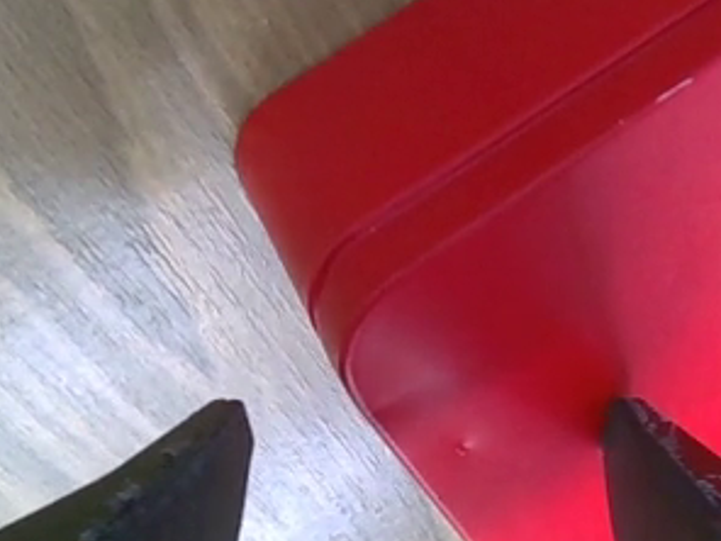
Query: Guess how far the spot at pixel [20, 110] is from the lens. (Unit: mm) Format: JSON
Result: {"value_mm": 167}
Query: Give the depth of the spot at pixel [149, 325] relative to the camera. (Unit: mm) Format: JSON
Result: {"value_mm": 193}
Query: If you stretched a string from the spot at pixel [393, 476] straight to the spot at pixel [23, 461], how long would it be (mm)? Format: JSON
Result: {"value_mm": 85}
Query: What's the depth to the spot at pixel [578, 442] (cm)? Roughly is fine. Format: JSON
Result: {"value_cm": 15}
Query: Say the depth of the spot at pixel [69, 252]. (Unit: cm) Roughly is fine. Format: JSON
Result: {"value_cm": 18}
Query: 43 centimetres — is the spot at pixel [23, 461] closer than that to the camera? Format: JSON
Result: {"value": true}
